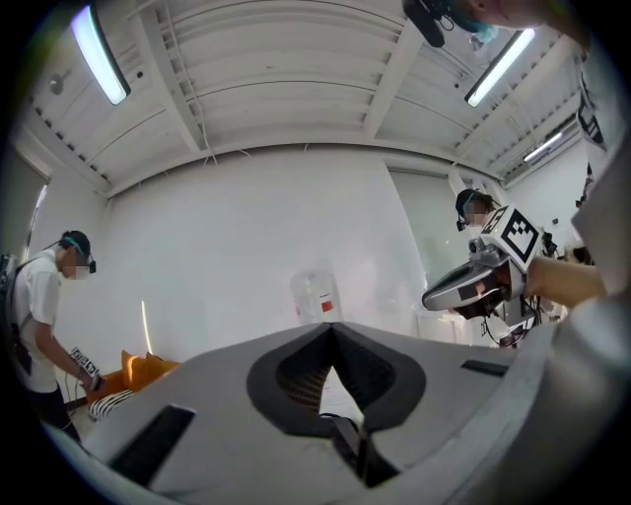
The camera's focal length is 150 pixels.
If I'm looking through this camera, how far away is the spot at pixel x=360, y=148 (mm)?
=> About 1632 mm.
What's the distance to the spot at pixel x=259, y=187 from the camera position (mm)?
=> About 1277 mm.
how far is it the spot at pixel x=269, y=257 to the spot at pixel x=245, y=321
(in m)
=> About 0.513 m.
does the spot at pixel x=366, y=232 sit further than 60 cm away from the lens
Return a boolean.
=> True
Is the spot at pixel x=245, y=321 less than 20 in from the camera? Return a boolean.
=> False
